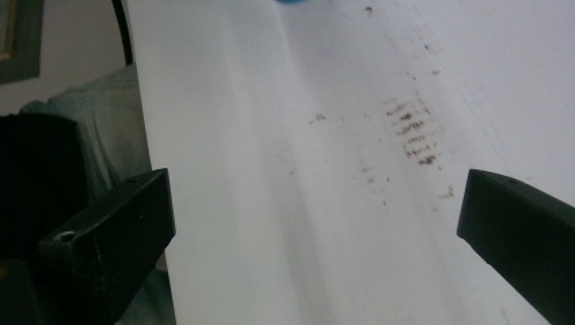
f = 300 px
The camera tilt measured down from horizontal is 70°.
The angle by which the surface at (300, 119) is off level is 0°.
